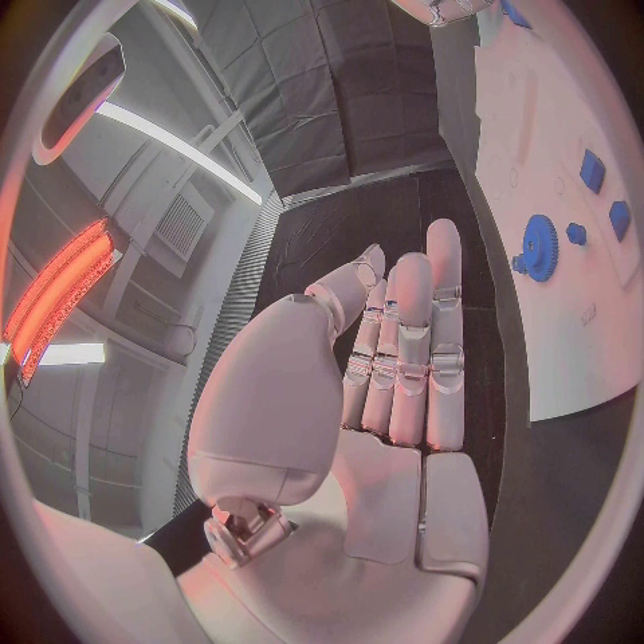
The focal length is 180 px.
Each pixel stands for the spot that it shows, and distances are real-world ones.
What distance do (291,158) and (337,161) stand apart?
1.018ft

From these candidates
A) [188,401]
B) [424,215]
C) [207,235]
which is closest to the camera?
[424,215]

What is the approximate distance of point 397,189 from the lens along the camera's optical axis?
975 millimetres

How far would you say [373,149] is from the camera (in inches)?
36.71

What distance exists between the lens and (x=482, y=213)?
0.25 meters

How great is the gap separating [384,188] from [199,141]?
5.416ft

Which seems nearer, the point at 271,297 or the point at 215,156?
the point at 271,297

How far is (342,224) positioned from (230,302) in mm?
991

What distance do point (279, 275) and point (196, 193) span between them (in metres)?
1.50

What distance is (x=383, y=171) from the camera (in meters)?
1.08

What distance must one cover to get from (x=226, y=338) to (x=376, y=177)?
141.6 cm

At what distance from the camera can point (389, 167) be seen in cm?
100.1

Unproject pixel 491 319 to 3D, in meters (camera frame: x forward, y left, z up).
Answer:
(0.594, -0.708, 0.010)

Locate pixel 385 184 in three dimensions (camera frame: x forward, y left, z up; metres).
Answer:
(1.029, -0.391, 0.717)

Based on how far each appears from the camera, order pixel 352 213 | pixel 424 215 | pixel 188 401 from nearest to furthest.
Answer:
pixel 424 215
pixel 352 213
pixel 188 401

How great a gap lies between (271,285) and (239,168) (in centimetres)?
164.9

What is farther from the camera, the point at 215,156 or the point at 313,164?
the point at 215,156

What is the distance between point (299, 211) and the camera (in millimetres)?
1308

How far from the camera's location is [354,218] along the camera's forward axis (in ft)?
3.40

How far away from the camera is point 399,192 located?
0.96 m

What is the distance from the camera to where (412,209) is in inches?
34.86

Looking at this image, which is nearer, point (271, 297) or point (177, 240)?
point (271, 297)

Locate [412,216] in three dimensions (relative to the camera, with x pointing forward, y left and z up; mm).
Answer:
(873, -474, 462)
